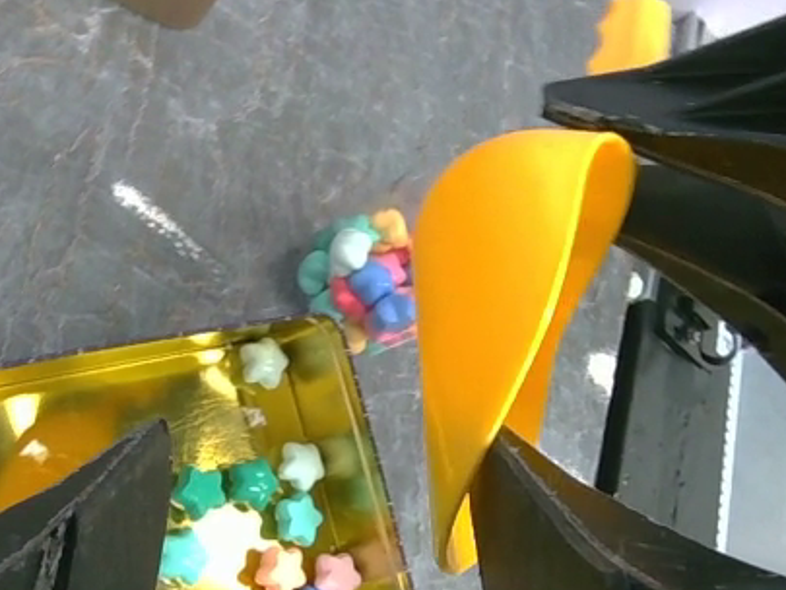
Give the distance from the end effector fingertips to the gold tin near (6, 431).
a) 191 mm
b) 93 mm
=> a
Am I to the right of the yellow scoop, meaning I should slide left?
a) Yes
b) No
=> b
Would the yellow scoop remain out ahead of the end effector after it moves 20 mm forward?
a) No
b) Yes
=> b
